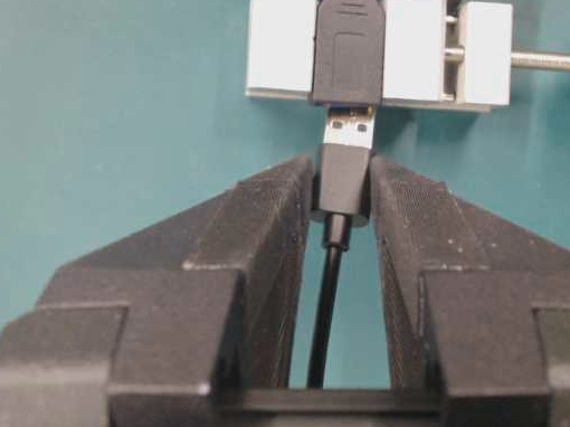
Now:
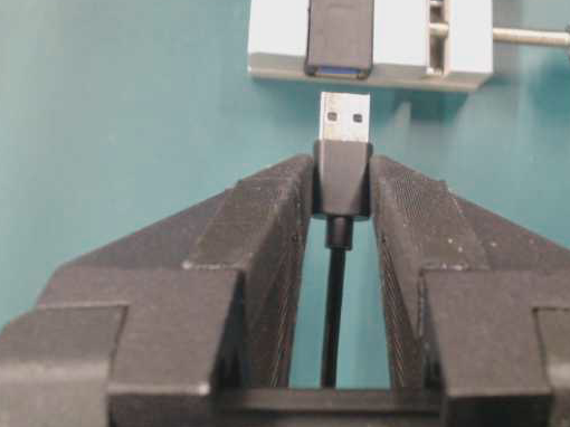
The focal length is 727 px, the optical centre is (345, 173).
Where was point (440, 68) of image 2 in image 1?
[453, 94]
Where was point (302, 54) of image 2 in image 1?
[307, 88]
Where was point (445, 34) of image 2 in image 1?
[460, 59]
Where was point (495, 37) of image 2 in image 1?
[513, 63]
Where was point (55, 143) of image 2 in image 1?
[39, 174]
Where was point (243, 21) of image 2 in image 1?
[240, 34]
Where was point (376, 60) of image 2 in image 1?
[386, 94]
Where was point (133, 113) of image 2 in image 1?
[122, 139]
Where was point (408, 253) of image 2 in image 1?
on the gripper
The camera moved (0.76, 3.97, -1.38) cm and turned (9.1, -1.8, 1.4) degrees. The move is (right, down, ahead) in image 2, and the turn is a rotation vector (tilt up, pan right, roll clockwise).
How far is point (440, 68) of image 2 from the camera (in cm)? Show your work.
Match in image 1: (453, 94)
Lens distortion: small
With the camera's turn undone = (453, 94) rotated by (-9.1, 1.8, -1.4) degrees = (475, 207)
Disparity in y = 207 − 68 = 139 px
Pixels from centre = 207 − 173 = 34 px
Depth = (focal length × move down − pixels from centre × move ahead) / disparity = (727 × 3.97 − 34 × (-1.38)) / 139 = (2886.19 − (-46.92)) / 139 = 2933.11 / 139 = 21.1 cm
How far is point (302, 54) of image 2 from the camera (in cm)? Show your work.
Match in image 1: (307, 88)
Lens distortion: small
With the camera's turn undone = (307, 88) rotated by (-9.1, 1.8, -1.4) degrees = (329, 205)
Disparity in y = 205 − 54 = 151 px
Pixels from centre = 205 − 173 = 32 px
Depth = (focal length × move down − pixels from centre × move ahead) / disparity = (727 × 3.97 − 32 × (-1.38)) / 151 = (2886.19 − (-44.16)) / 151 = 2930.35 / 151 = 19.4 cm
